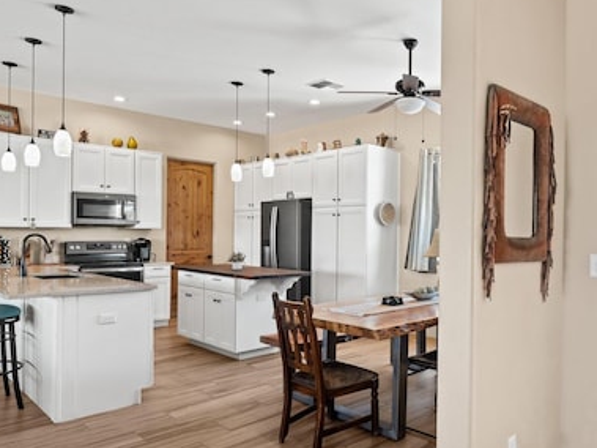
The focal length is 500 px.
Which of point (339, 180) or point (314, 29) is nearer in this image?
point (314, 29)

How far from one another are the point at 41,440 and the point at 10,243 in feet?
11.6

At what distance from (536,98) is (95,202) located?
540 centimetres

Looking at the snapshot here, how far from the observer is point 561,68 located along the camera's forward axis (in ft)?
7.51

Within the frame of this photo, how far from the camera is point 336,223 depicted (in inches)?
233

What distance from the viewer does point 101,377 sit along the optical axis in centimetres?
356

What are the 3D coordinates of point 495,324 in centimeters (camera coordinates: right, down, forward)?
(78, 40, 186)

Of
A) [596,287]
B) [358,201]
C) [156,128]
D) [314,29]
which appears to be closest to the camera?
[596,287]

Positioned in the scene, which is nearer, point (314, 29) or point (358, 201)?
point (314, 29)

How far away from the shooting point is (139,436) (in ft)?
10.3

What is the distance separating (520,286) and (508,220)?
11.9 inches

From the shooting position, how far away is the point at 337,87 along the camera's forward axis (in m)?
5.46

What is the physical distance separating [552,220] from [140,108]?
5711 millimetres

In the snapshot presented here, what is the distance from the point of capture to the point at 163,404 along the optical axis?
3677 millimetres

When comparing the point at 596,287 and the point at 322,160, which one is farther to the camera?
the point at 322,160

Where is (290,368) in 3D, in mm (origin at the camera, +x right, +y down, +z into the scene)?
(-34, 840, 2898)

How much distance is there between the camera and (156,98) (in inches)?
245

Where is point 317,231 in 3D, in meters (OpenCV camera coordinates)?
(0.26, 0.09, 6.18)

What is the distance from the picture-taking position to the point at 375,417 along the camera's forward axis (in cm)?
295

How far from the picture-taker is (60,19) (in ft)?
13.4

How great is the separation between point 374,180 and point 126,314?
306cm

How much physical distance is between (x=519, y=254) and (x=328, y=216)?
4.10 m

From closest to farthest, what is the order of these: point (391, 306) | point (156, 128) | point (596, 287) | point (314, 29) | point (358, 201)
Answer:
point (596, 287), point (391, 306), point (314, 29), point (358, 201), point (156, 128)
